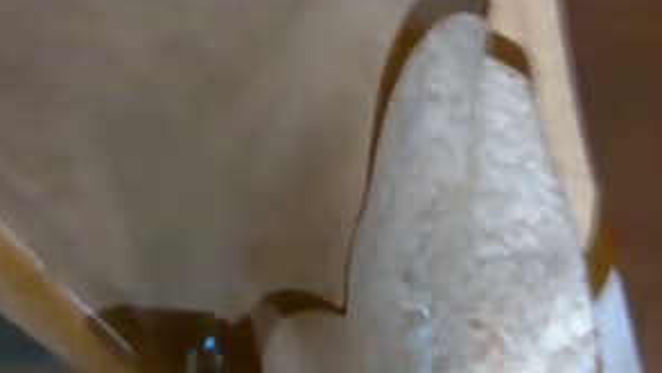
In camera coordinates, pixel 620,73 has a depth of 0.442 m.
The distance between the lens and pixel 658,272 is 0.419 m.
Seen from the camera, pixel 649,3 lies at a depth of 0.451 m.
Pixel 660,44 has a depth from the camera of 0.446 m.
Along the camera's viewing axis, pixel 593,5 is 0.450 m out.
Pixel 550,35 appears at a camera distance of 0.443 m.
Pixel 660,44 lies at a distance from pixel 649,3 of about 0.026 m.
